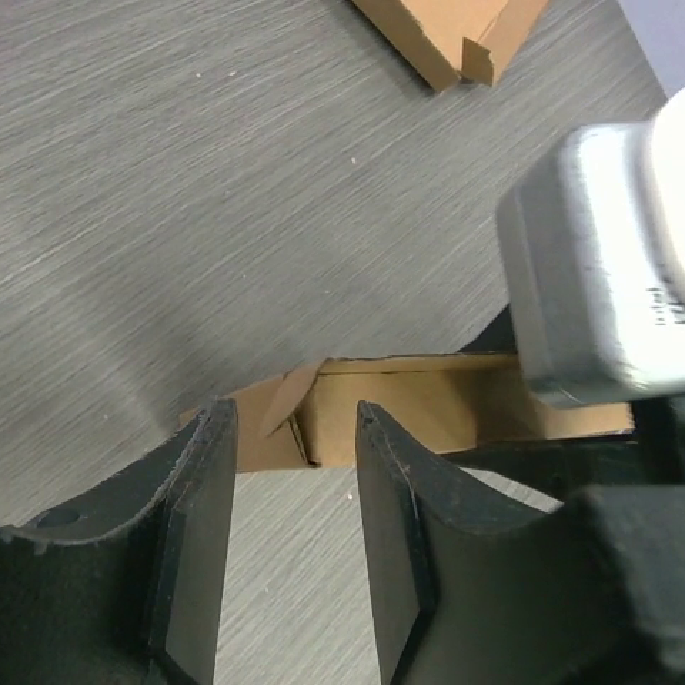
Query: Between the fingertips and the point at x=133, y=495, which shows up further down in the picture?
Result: the point at x=133, y=495
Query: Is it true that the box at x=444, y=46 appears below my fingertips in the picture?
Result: no
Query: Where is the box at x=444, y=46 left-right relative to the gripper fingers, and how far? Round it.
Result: right 9 cm
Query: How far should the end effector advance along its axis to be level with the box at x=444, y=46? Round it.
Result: 30 cm
